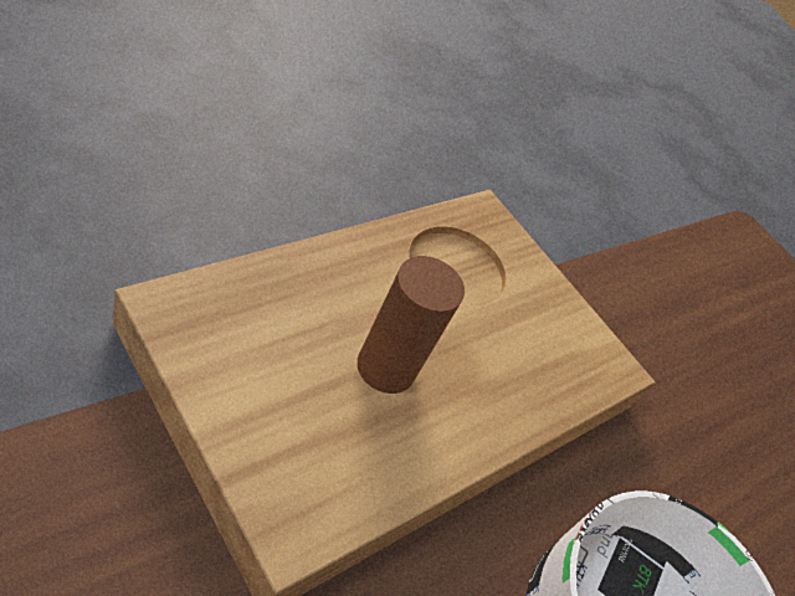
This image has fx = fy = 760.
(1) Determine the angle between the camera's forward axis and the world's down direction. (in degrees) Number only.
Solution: 43
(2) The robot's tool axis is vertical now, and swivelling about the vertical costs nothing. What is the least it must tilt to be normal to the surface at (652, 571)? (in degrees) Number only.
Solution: 0
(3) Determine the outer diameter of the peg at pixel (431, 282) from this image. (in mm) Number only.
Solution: 23
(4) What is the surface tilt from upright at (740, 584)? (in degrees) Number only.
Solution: 1
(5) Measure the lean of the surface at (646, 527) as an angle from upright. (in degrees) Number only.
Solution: 2
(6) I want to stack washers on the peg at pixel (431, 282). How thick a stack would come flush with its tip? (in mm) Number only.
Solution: 51
